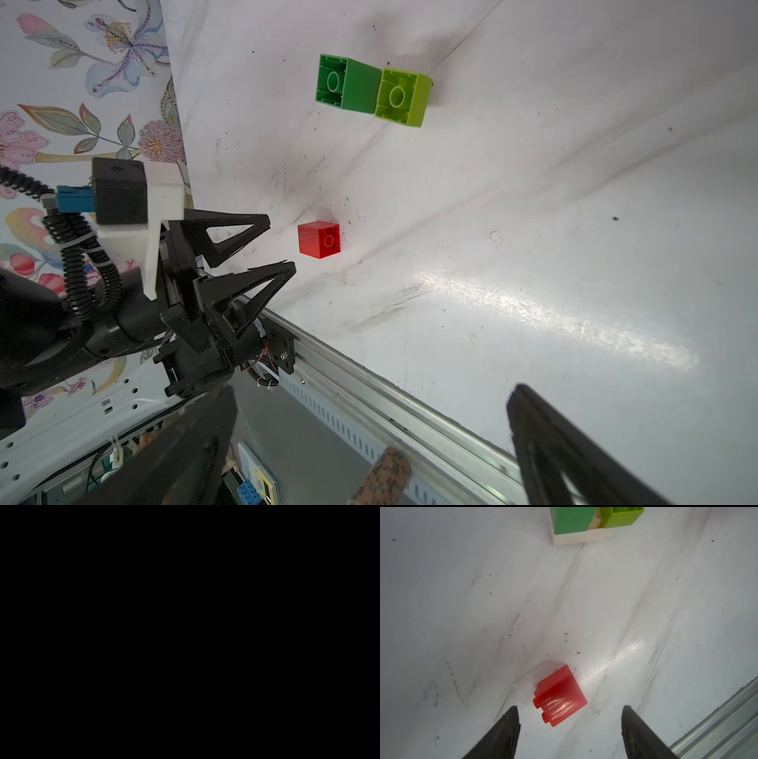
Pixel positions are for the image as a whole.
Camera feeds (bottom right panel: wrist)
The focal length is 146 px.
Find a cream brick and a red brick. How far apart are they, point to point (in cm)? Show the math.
Cream brick: at (581, 539), depth ≈ 14.9 cm
Red brick: at (559, 696), depth ≈ 13.0 cm
Difference across the image ≈ 14.4 cm
Depth difference = 14.9 − 13.0 = 1.9 cm
Distance = √(difference across the image² + depth difference²) = √(14.4² + 1.9²) = 14.5 cm
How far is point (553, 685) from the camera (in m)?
0.133
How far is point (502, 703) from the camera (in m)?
0.152
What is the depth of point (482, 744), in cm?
6.5
